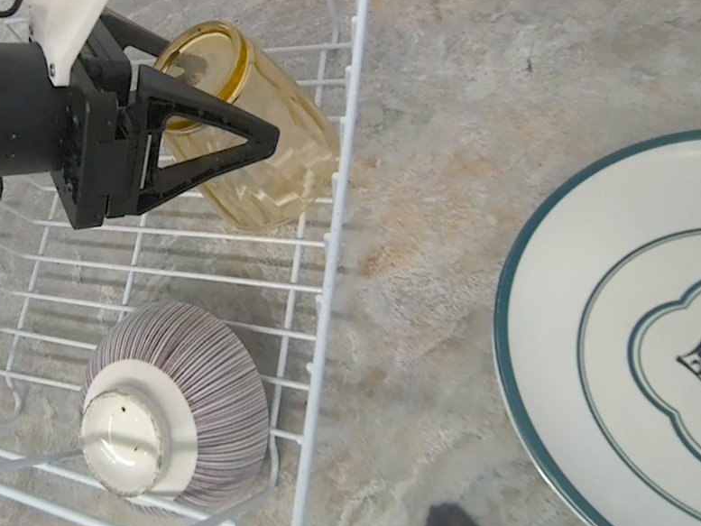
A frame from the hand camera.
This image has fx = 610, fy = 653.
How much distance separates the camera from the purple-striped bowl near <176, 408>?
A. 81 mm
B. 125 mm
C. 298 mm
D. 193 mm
C
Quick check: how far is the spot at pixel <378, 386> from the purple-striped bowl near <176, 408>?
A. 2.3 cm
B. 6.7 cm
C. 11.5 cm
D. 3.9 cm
C
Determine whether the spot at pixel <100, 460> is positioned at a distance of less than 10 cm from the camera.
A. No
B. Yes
A
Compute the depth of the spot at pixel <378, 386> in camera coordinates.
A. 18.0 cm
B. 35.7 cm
B
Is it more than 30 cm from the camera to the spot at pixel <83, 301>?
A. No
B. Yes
B
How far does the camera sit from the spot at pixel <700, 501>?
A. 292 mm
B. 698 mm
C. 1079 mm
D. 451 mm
A
